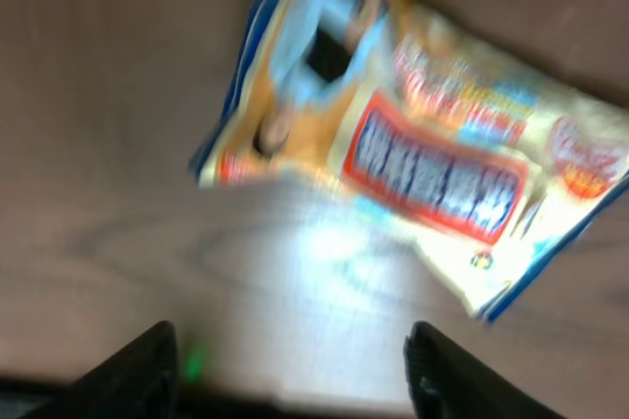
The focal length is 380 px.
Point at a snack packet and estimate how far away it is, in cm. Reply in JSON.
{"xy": [381, 106], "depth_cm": 21.3}
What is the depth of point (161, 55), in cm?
21.9
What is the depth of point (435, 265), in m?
0.262
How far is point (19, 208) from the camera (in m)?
0.288
